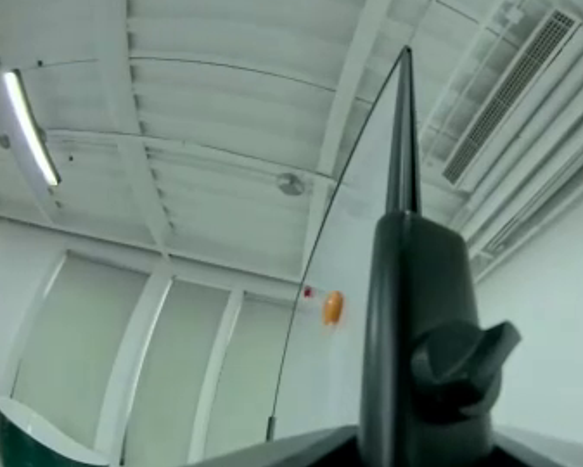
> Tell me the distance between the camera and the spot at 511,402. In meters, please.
Roughly 0.97m.
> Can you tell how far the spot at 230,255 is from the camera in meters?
Roughly 2.84m.
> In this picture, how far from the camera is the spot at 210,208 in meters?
Roughly 2.52m.
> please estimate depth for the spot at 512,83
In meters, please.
Roughly 0.98m.
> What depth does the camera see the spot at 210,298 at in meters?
Roughly 2.82m.
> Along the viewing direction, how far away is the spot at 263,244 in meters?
Roughly 2.71m.
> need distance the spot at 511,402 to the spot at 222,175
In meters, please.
Roughly 2.66m.
